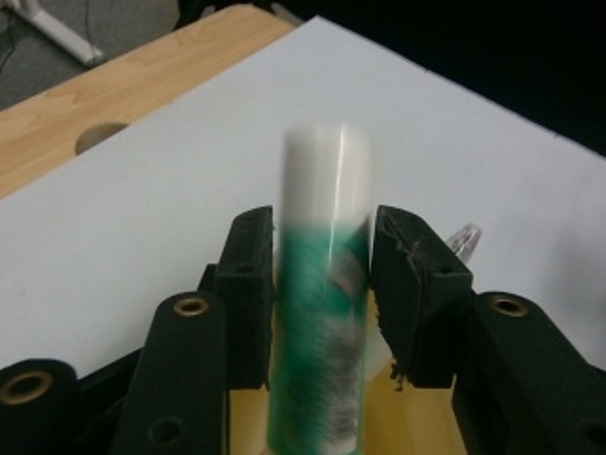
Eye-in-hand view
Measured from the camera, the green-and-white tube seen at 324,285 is 9.0 cm away.
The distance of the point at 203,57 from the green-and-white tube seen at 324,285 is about 35.5 cm.
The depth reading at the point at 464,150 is 32.9 cm.
